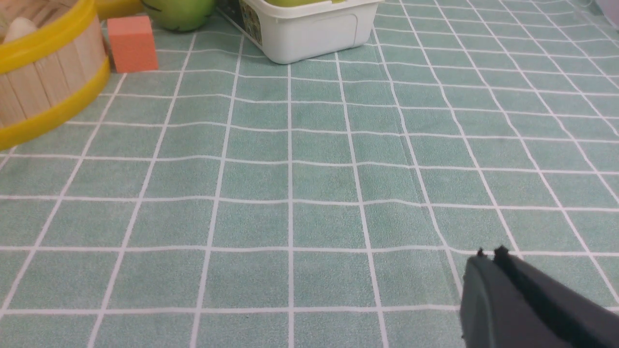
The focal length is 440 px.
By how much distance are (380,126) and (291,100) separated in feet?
0.264

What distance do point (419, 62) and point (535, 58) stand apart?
13.2cm

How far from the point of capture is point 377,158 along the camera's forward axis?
1.088ft

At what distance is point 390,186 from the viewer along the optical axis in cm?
31.1

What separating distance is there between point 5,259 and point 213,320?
0.123 m

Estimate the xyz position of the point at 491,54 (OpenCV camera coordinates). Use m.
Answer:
(0.184, -0.136, 0.471)

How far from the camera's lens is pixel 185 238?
0.262 meters

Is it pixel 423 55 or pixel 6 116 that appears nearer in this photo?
pixel 6 116

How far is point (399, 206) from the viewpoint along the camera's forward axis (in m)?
0.297

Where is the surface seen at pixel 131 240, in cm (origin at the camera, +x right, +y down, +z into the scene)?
(-10.9, 3.4, 25.8)

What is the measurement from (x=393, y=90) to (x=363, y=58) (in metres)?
0.062

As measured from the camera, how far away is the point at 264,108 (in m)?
0.367

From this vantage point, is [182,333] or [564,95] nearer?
[182,333]

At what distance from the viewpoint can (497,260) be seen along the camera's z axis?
10.4 cm

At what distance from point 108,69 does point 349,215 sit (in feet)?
0.815

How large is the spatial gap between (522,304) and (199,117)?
30.6 centimetres

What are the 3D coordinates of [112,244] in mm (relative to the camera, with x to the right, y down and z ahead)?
(-119, 36, 255)

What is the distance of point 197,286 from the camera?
23.9cm

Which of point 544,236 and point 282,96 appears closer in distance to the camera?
point 544,236

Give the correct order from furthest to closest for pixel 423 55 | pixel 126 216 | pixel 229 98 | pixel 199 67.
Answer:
pixel 423 55 > pixel 199 67 > pixel 229 98 > pixel 126 216

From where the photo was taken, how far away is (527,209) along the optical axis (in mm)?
305

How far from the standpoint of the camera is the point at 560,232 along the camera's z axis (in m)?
0.291

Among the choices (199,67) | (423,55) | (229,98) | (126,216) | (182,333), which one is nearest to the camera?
(182,333)
